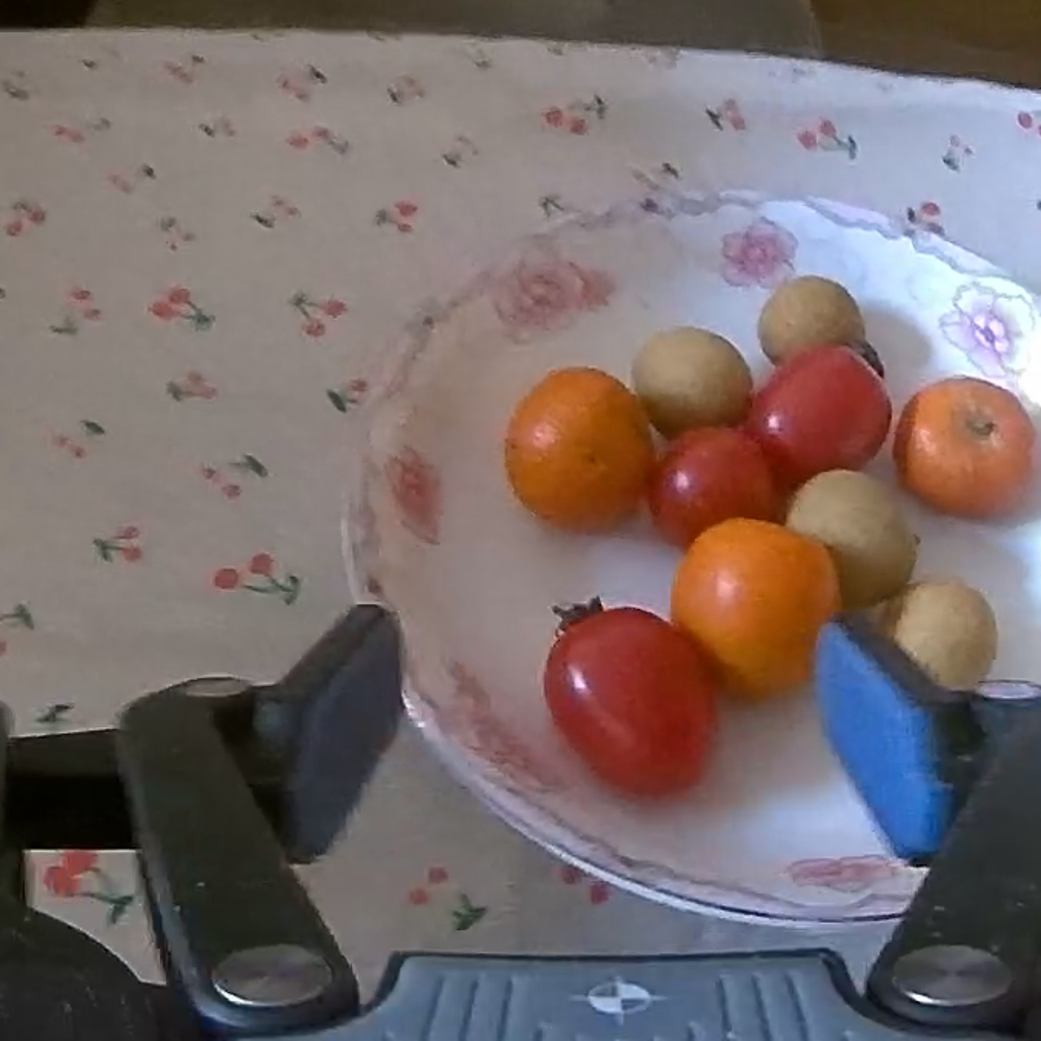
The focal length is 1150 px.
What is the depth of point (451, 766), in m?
0.185
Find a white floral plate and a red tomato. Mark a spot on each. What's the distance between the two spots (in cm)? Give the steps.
White floral plate: pixel (771, 840), depth ≈ 20.4 cm
Red tomato: pixel (625, 680), depth ≈ 20.1 cm
Offset across the image ≈ 4.3 cm
Depth offset = 20.4 - 20.1 = 0.3 cm
Total distance = sqrt(offset across the image^2 + depth offset^2) = sqrt(4.3^2 + 0.3^2) = 4.3 cm
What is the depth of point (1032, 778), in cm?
8.4
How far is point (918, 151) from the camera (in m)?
0.363
